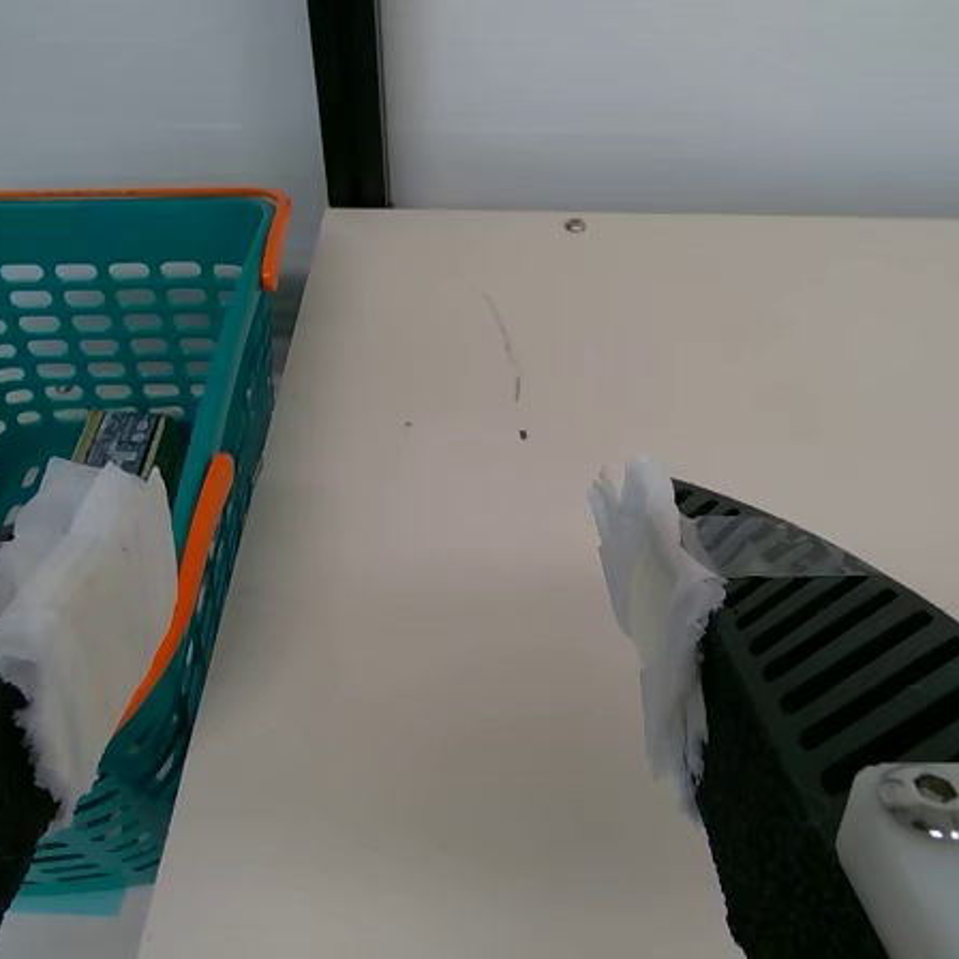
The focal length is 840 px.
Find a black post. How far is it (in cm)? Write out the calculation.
Location: (345, 110)
Edge pixels: (317, 105), (383, 101)
Span in pixels = √((383 - 317)² + (105 - 101)²) = 66 px
Physical span ≈ 4.3 cm
Distance from the camera = focal length · physical span / span in pixels = 840 · 4.3 / 66 = 54.7 cm
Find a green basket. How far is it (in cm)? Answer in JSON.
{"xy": [238, 322], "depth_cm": 38.5}
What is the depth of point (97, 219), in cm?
50.8
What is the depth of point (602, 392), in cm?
45.3
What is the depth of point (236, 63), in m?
0.56
